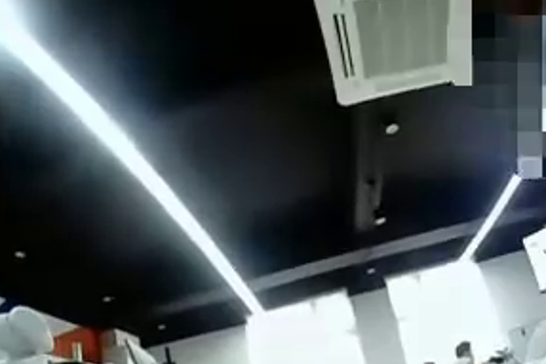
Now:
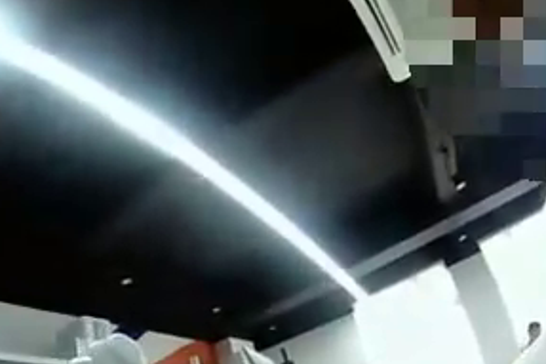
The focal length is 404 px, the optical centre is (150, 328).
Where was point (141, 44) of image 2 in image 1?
[92, 14]
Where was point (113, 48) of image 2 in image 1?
[62, 11]
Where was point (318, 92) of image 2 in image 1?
[257, 100]
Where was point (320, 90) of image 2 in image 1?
[259, 98]
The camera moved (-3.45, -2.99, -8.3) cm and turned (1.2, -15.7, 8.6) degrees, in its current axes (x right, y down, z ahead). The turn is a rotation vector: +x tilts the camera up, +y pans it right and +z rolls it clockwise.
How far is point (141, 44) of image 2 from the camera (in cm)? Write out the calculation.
Same point in image 1: (92, 14)
Lens distortion: too large to triangulate
Depth by eye ≈ 159.1 cm
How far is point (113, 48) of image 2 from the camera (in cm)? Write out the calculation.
Same point in image 1: (62, 11)
Lens distortion: too large to triangulate
Depth by eye ≈ 158.1 cm
